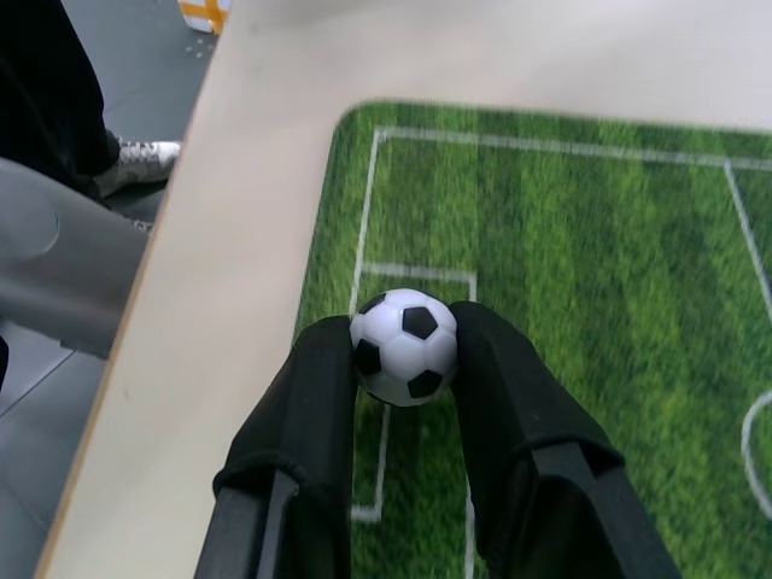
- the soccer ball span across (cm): 1.9
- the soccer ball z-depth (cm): 8.3
